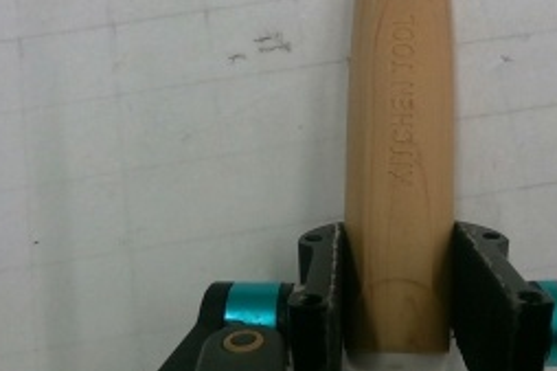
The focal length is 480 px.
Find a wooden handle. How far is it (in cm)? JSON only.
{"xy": [402, 119], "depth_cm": 8.7}
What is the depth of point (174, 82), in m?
0.12
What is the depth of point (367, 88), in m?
0.09
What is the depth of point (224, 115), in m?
0.12
